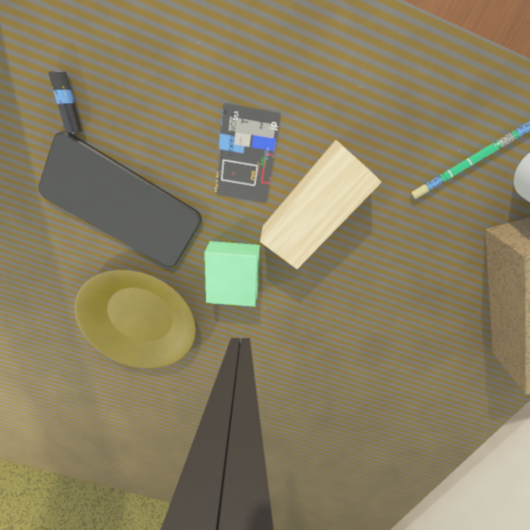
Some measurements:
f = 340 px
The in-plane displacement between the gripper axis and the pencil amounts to 0.20 meters right and 0.04 meters up.
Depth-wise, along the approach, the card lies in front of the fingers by 0.23 meters.
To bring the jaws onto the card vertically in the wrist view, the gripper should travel 0.05 meters up.
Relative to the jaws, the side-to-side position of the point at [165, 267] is 0.11 meters left.
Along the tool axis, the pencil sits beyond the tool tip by 0.21 meters.
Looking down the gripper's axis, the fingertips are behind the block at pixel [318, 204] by 0.19 meters.
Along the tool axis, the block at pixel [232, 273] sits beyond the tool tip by 0.20 meters.
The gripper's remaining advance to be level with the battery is 0.23 meters.
